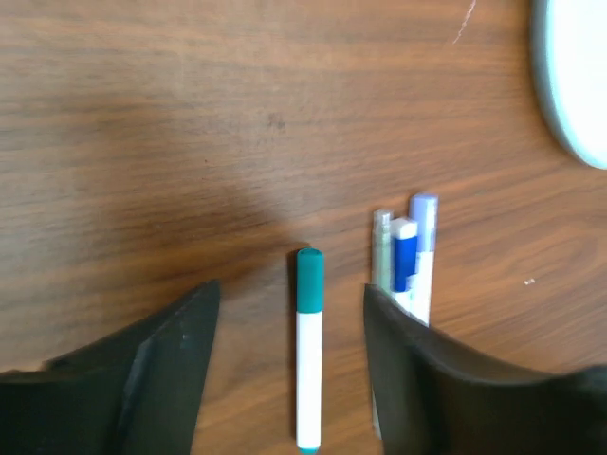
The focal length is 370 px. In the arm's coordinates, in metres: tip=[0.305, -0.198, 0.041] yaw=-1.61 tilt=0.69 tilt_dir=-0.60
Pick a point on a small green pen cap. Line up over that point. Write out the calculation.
Small green pen cap: pixel (310, 261)
Spot straight below the gripper: (266, 267)
Error right in the image: about 0.018 m
Error up in the image: about 0.005 m
Image right, in the arm's axes = (cos(yaw), sin(yaw)) = (cos(-1.61), sin(-1.61)) = (-0.039, -0.999)
Image up, in the arm's axes = (-sin(yaw), cos(yaw)) = (0.999, -0.039)
Move = error right * image right + error up * image up = 0.018 * (-0.039, -0.999) + 0.005 * (0.999, -0.039) = (0.004, -0.018) m
Goal = tip + move = (0.305, -0.198) + (0.004, -0.018) = (0.309, -0.216) m
Length of the move = sqrt(0.004^2 + (-0.018)^2) = 0.018 m
Lined up before moving (within 0.02 m)? 0.018 < 0.02, so yes
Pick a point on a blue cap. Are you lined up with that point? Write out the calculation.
Blue cap: pixel (424, 204)
Spot straight below the gripper: (266, 267)
Error right in the image: about 0.083 m
Error up in the image: about 0.025 m
Image right, in the arm's axes = (cos(yaw), sin(yaw)) = (cos(-1.61), sin(-1.61)) = (-0.039, -0.999)
Image up, in the arm's axes = (-sin(yaw), cos(yaw)) = (0.999, -0.039)
Move = error right * image right + error up * image up = 0.083 * (-0.039, -0.999) + 0.025 * (0.999, -0.039) = (0.022, -0.084) m
Goal = tip + move = (0.305, -0.198) + (0.022, -0.084) = (0.327, -0.282) m
Length of the move = sqrt(0.022^2 + (-0.084)^2) = 0.087 m
Lined up (within 0.02 m)? 0.087 >= 0.02, so no
